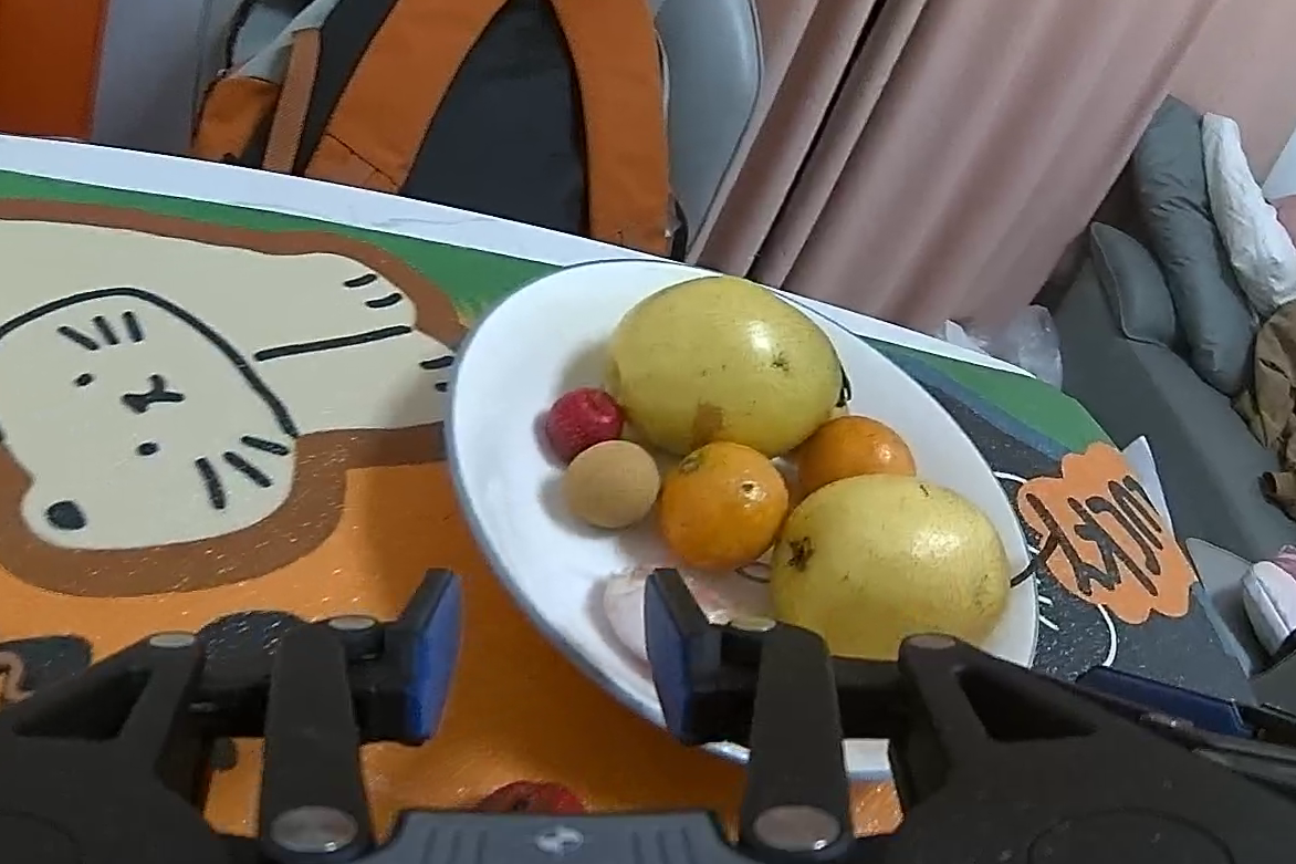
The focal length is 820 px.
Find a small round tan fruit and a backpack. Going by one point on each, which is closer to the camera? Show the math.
Small round tan fruit: at (609, 481), depth ≈ 24.2 cm
Backpack: at (456, 76), depth ≈ 56.1 cm
Comparison: 24.2 < 56.1
Closer to the camera: small round tan fruit
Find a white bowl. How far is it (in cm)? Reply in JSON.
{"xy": [536, 346], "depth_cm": 26.8}
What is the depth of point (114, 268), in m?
0.280
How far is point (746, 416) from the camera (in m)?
0.251
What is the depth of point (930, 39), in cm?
133.5
